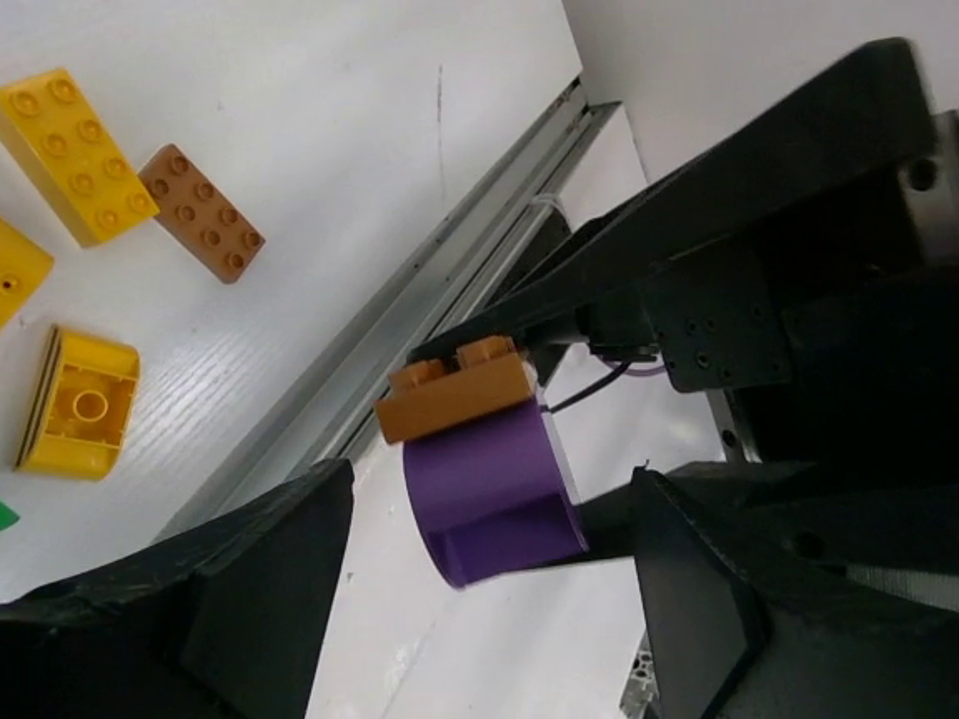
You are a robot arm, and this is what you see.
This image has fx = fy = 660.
For the brown plate, the width is 1.3 inches.
The yellow brick is at a depth of 10.2 inches.
Of the brown plate and the metal rail, the more distant from the viewpoint is the metal rail.
